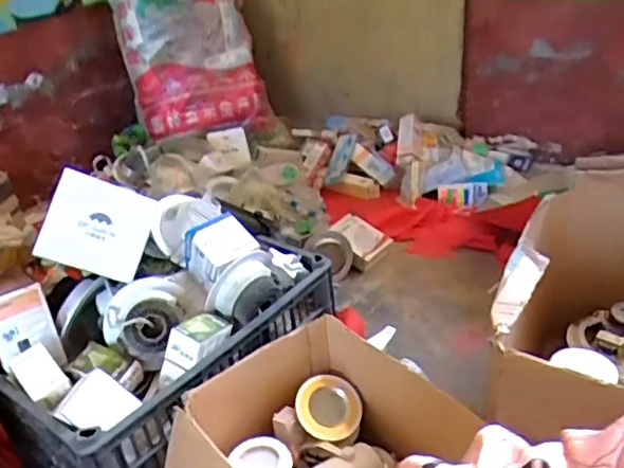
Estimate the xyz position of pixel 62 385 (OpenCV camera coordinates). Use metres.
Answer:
(-0.355, 0.216, 0.866)

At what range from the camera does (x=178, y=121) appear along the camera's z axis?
2204 mm

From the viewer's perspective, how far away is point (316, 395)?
941mm

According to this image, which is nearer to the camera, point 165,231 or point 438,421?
point 438,421

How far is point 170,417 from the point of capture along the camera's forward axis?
0.854m

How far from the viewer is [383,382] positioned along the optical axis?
0.884m

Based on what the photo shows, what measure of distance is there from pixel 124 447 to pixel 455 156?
138.3 cm

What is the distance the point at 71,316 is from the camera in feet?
3.164

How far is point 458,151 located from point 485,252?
491 millimetres

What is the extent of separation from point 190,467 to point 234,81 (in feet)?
5.751

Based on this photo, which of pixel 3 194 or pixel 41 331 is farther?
pixel 3 194

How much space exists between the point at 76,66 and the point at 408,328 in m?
1.619

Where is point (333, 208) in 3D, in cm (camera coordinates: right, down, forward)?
(6.6, -7.9, 186.4)

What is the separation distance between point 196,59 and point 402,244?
3.830 ft

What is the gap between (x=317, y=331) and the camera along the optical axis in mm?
936

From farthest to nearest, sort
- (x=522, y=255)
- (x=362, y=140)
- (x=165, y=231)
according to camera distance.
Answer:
(x=362, y=140) > (x=165, y=231) > (x=522, y=255)

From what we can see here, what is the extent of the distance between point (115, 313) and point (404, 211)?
3.404 ft

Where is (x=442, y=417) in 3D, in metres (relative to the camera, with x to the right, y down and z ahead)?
(0.168, 0.236, 0.782)

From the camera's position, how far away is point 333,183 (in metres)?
1.983

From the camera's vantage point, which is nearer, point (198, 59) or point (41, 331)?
point (41, 331)

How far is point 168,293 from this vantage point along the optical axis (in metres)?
0.949

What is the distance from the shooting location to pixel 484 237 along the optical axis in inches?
59.82

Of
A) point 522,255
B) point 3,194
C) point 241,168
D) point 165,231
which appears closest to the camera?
point 522,255
